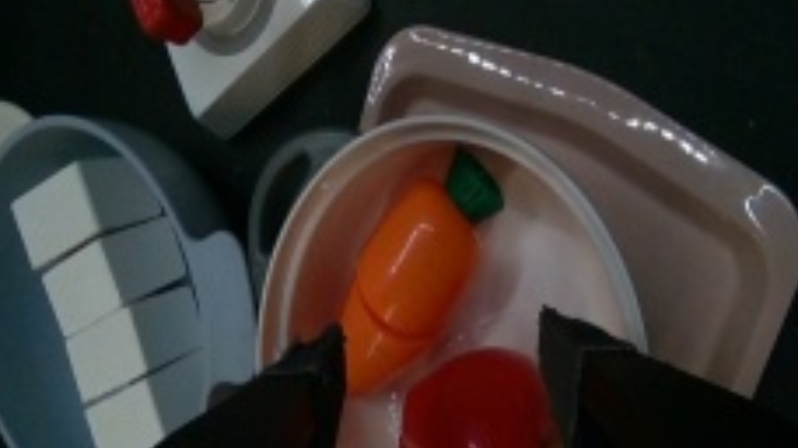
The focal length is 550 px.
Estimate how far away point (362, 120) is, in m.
0.21
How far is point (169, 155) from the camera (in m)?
0.21
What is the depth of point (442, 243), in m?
0.18
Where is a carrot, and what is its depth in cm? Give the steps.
Pixel: (421, 257)
Edges: (365, 246), (456, 298)
Size in pixels = √((456 − 365)² + (298 − 246)²) = 105 px
Actual size ≈ 3.5 cm
Depth = focal length × actual size / size in pixels = 550 × 3.5 / 105 = 18.3 cm
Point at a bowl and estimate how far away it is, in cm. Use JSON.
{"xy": [547, 243], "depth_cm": 20.1}
